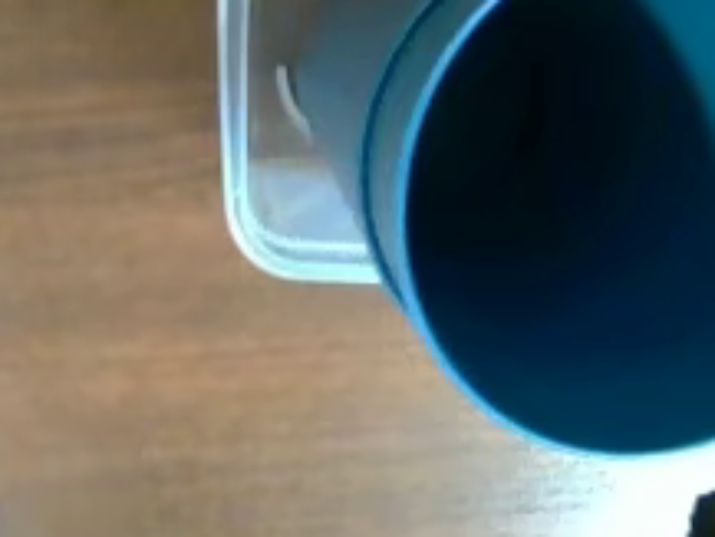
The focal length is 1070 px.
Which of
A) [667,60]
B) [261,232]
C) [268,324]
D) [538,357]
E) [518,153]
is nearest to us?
[538,357]

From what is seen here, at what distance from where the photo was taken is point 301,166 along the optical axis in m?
0.36

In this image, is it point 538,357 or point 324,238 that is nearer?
point 538,357

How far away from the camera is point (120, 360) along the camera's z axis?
0.38m

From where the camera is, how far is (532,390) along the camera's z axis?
7.38 inches

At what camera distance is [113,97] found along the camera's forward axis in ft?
1.16

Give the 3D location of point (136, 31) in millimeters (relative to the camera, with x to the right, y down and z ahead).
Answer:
(-73, -79, 349)

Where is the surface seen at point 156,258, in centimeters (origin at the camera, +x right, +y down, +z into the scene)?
(-6.9, -0.4, 37.0)

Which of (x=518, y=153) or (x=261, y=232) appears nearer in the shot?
(x=261, y=232)

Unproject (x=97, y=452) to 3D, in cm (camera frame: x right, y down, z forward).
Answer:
(-9.2, 6.4, 38.4)

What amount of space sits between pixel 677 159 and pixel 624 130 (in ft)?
0.10

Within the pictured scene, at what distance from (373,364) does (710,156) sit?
0.610 ft

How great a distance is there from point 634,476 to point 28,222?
24.6 cm

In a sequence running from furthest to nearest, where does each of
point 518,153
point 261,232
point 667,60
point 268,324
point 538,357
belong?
point 268,324
point 518,153
point 261,232
point 667,60
point 538,357

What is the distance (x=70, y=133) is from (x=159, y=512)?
14.0cm

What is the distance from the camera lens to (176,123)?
35.9cm

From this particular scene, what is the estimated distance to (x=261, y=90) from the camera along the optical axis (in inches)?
14.04

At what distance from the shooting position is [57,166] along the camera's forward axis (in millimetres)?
356

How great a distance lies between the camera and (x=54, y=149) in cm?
35.5

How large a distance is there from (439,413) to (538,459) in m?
0.04

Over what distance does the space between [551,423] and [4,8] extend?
0.25 m

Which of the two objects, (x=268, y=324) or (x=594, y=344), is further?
(x=268, y=324)

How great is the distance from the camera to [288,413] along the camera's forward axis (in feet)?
1.29
